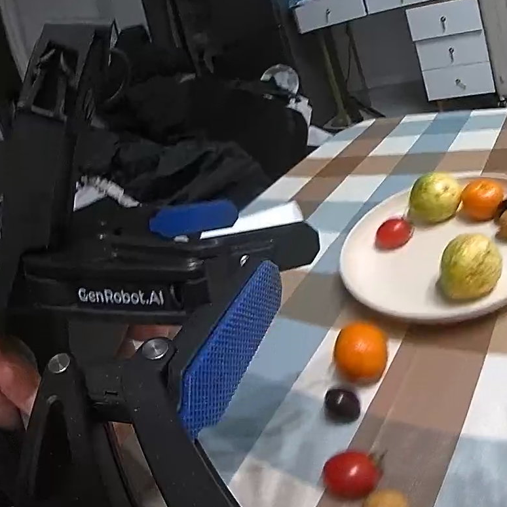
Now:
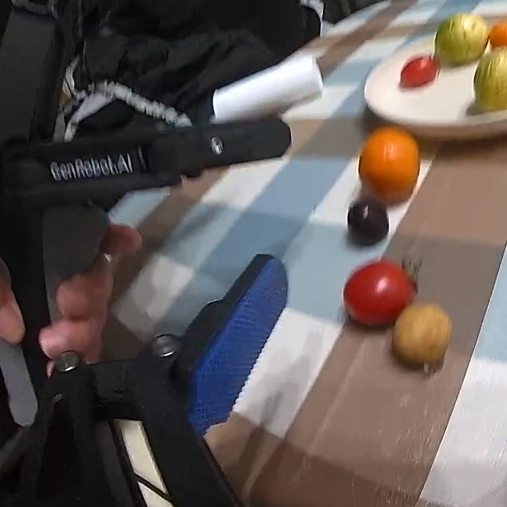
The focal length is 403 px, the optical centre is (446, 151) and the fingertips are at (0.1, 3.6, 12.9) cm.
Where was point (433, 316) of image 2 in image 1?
[393, 502]
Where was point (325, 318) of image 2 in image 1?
[308, 482]
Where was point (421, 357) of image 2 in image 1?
out of view
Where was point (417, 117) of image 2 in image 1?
[387, 302]
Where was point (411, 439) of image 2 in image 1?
out of view
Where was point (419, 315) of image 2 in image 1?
[382, 500]
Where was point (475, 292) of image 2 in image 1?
[430, 475]
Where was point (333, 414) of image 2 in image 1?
out of view
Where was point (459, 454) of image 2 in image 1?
out of view
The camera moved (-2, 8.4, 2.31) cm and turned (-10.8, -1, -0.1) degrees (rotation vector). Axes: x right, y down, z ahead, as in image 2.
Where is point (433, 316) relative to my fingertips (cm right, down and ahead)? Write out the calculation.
Match in image 1: (393, 502)
Lens distortion: too large to triangulate
Depth ≈ 16.0 cm
Right of the camera ≈ -0.5 cm
Down from the camera ≈ 7.0 cm
Offset = (right, down, depth) - fingertips = (-0.5, 7.0, 16.0) - (0.1, 3.6, 12.9) = (-0.6, 3.4, 3.1) cm
If I closed now, would that point be between the fingertips? no
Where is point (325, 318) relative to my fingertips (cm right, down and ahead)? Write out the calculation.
Match in image 1: (308, 482)
Lens distortion: too large to triangulate
Depth ≈ 19.5 cm
Right of the camera ≈ -6.5 cm
Down from the camera ≈ 8.9 cm
Offset = (right, down, depth) - fingertips = (-6.5, 8.9, 19.5) - (0.1, 3.6, 12.9) = (-6.6, 5.3, 6.6) cm
If I closed now, would that point be between the fingertips? no
